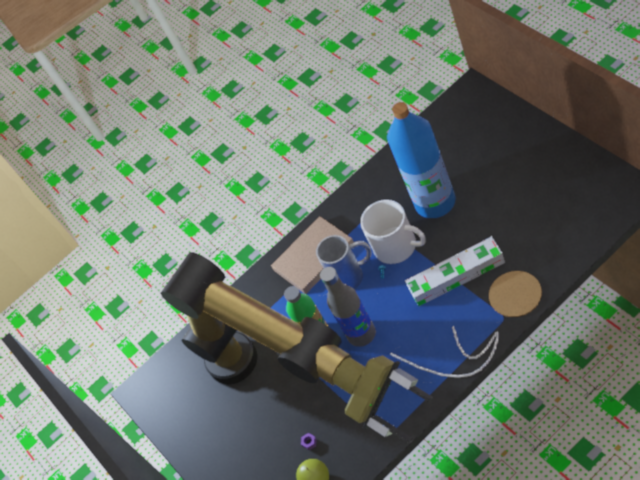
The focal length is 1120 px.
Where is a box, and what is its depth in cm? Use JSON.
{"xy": [455, 271], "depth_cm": 222.4}
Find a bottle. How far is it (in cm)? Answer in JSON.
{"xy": [348, 309], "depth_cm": 212.7}
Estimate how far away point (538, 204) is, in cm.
229.8
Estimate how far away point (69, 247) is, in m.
3.47
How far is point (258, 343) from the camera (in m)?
2.32
